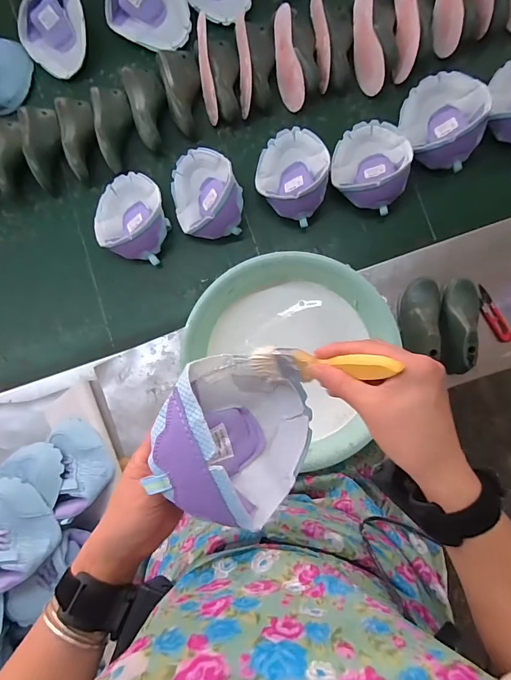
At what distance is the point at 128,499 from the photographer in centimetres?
32.7

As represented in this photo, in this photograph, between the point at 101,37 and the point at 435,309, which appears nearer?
the point at 435,309

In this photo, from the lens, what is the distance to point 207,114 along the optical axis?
0.73 m

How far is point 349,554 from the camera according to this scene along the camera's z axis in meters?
0.38

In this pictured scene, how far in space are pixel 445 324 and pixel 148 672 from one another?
590mm

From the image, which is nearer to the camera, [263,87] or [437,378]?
[437,378]

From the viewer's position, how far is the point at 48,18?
0.73 m

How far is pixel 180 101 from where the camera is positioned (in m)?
0.69

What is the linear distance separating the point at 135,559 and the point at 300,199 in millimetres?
560

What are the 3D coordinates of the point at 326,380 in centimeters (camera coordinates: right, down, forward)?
(5.9, 3.4, 31.6)

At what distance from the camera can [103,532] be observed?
32.6 centimetres

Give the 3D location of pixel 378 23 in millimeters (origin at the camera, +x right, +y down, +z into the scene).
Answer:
(209, -538, 667)

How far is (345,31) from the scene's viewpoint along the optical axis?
68.9 centimetres

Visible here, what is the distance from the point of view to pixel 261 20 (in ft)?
2.37

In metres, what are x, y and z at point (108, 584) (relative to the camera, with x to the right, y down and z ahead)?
(-0.124, 0.207, 0.319)

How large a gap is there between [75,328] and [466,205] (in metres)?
0.74

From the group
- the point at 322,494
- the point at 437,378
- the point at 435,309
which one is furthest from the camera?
the point at 435,309

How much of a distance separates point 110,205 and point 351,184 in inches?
17.14

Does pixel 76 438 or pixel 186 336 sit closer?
pixel 186 336

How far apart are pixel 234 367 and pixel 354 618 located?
21.2 centimetres

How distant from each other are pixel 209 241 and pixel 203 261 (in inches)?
1.47

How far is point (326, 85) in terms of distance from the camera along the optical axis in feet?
2.27

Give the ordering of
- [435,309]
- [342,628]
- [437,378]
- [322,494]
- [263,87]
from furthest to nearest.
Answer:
[263,87] → [435,309] → [322,494] → [437,378] → [342,628]
